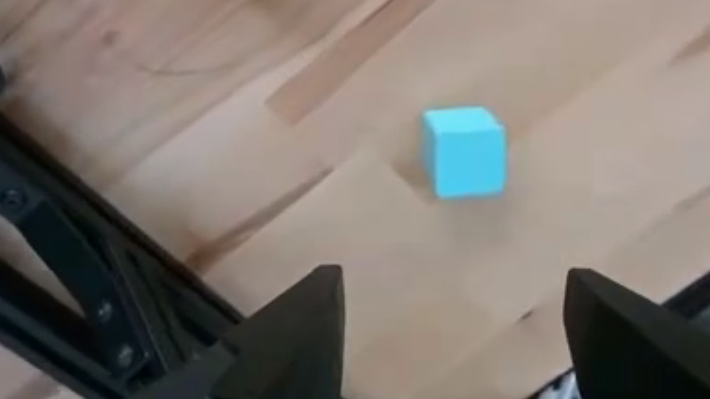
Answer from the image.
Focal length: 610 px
measured depth of the black frame rail located at <58, 243> ... 247 mm
the spot at pixel <194, 254> to the light blue cube located at <464, 150> dist ... 137 mm
the light blue cube located at <464, 150> depth from viewpoint ... 245 mm
